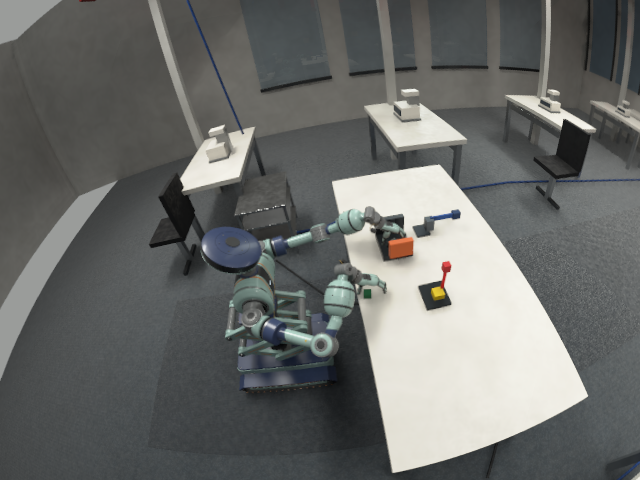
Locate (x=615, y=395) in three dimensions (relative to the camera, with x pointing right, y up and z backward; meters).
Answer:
(2.096, -1.103, -1.114)

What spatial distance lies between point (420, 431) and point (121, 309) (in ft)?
9.832

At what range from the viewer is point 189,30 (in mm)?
3821

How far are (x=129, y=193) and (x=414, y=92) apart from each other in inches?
199.89

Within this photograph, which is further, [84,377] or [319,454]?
[84,377]

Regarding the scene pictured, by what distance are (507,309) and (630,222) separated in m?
3.158

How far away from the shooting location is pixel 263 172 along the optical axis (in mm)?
3842

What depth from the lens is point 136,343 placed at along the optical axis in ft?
7.311

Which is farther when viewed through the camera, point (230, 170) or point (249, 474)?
point (230, 170)

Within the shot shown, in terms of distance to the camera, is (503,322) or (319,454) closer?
(503,322)

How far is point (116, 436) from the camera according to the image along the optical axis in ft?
5.091

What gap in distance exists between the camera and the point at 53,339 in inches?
92.10

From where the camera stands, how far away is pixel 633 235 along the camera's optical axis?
2018 mm

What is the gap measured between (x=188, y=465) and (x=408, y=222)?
212.9cm

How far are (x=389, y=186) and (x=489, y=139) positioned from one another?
323.6 centimetres

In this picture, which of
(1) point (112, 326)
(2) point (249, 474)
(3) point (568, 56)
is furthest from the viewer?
(3) point (568, 56)

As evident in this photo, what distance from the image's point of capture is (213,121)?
5023 millimetres

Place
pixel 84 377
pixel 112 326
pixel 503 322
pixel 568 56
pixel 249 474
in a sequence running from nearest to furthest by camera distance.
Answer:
1. pixel 503 322
2. pixel 249 474
3. pixel 84 377
4. pixel 112 326
5. pixel 568 56

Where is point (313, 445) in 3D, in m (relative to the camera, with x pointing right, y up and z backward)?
(-0.039, -1.242, -1.486)

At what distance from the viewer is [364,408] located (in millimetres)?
1621

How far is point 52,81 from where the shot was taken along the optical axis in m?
3.693

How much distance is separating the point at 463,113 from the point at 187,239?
5277mm

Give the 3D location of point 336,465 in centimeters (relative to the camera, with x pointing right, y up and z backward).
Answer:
(9.6, -131.7, -137.3)
